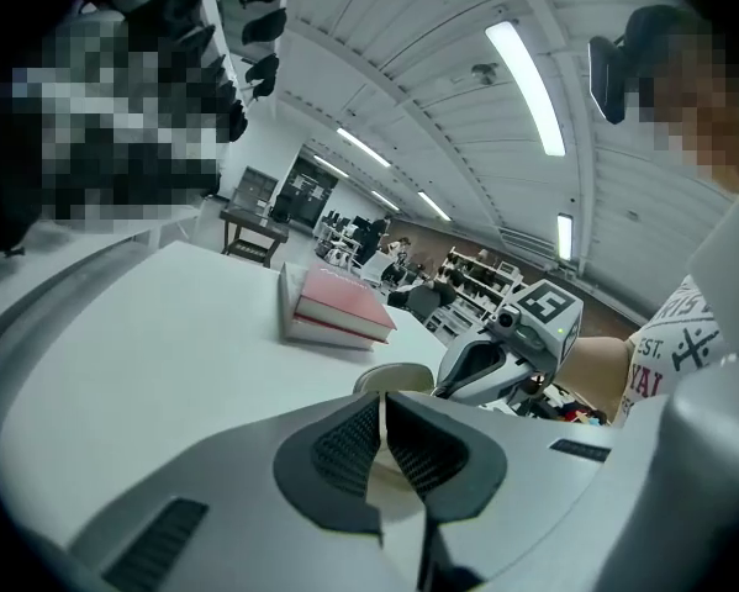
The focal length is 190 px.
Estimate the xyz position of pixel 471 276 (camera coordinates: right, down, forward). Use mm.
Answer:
(2428, -468, 4059)

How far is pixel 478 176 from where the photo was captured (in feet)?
8.569

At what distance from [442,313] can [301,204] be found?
4472 millimetres

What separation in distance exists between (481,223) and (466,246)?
0.653 m

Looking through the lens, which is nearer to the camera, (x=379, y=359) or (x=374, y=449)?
(x=374, y=449)

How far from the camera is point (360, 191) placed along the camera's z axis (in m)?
4.852

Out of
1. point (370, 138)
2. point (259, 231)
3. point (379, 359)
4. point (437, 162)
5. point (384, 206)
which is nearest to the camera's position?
point (379, 359)

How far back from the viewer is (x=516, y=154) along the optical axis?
1620mm

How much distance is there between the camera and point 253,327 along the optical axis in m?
0.250

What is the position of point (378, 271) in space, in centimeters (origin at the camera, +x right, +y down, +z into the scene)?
(13.6, -38.6, 294.6)

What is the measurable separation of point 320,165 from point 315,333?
5502 millimetres

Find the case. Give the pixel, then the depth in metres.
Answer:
(394, 378), 0.221 metres

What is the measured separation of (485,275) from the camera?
3863mm

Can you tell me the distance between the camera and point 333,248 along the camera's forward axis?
4.359 m

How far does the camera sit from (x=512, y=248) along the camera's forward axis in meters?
3.543

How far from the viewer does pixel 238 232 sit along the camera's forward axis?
1.754 meters

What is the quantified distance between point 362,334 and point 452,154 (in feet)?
10.646

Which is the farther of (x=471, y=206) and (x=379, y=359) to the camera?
(x=471, y=206)
